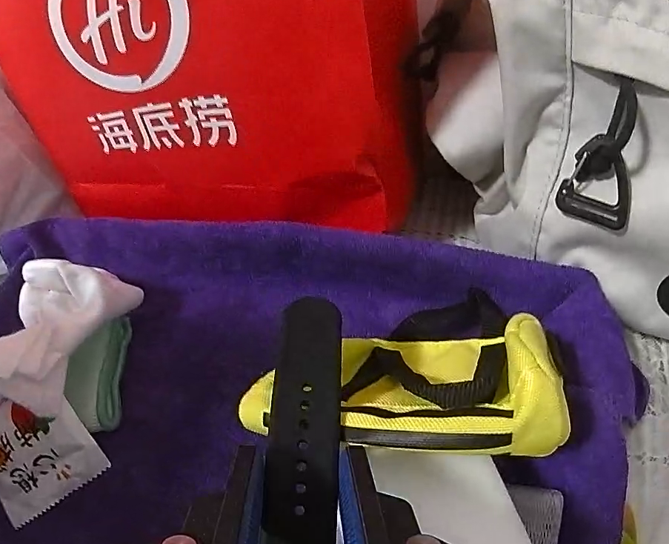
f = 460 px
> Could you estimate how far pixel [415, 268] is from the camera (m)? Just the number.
0.21
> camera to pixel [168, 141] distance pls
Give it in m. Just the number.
0.22
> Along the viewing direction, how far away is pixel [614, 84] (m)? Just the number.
0.15
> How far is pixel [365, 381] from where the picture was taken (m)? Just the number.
0.15
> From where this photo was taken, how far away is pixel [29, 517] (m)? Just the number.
0.16
